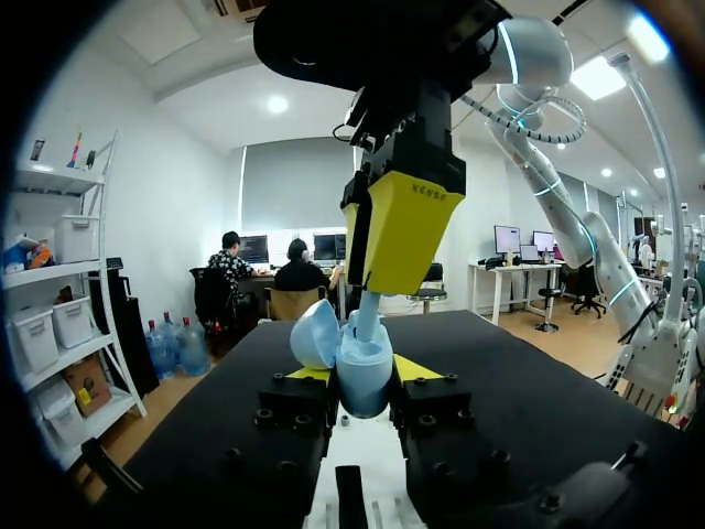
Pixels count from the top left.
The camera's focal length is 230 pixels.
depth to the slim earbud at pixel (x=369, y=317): 0.1 m
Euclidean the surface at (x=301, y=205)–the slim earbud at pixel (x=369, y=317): 2.9 m
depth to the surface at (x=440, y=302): 2.8 m
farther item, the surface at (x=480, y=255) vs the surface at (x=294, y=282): the surface at (x=480, y=255)
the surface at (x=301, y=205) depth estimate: 2.7 m
